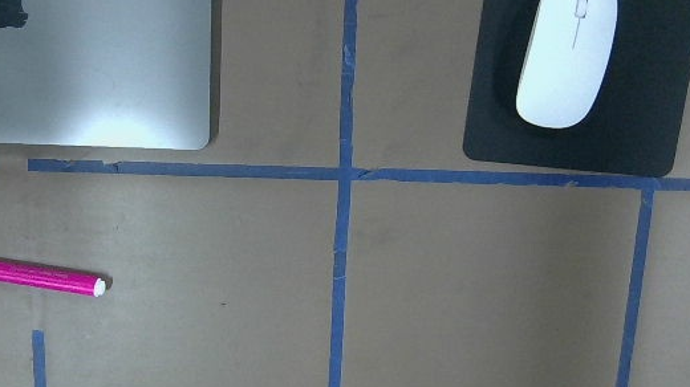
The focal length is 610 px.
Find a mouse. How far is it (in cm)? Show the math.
Position in the image: (569, 48)
Edge pixels: (528, 41), (608, 61)
Apparent span = sqrt((608 - 528)^2 + (61 - 41)^2) = 82 px
Physical span: about 6.0 cm
Depth = focal length * physical span / apparent span = 610 * 6.0 / 82 = 44.6 cm
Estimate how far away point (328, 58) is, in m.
0.468
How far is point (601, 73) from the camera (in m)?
0.446
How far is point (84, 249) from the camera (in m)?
0.497
